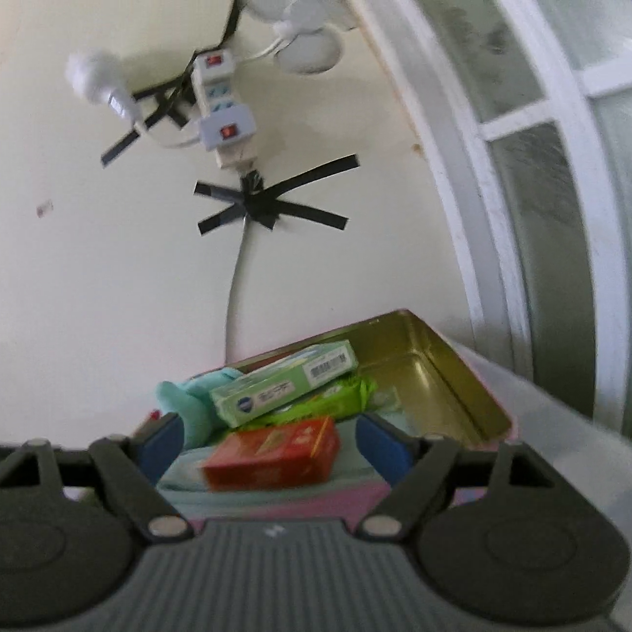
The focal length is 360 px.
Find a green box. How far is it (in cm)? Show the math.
Pixel: (280, 382)
Edges: (217, 411), (352, 350)
Size in the image = √((352 − 217)² + (411 − 350)²) = 148 px
Physical size ≈ 12.7 cm
Depth = focal length × physical size ÷ size in the image = 360 × 12.7 ÷ 148 = 30.9 cm
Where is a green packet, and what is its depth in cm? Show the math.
Pixel: (342, 398)
Edges: (245, 430), (376, 386)
Size in the image = √((376 − 245)² + (430 − 386)²) = 138 px
Physical size ≈ 10.8 cm
Depth = focal length × physical size ÷ size in the image = 360 × 10.8 ÷ 138 = 28.2 cm
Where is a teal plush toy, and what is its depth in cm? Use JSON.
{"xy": [188, 398], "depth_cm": 33.0}
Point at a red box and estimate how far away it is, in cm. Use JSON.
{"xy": [290, 455], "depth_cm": 21.0}
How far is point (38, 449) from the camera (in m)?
0.07
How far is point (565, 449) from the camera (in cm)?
17.8
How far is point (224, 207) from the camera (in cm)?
45.3
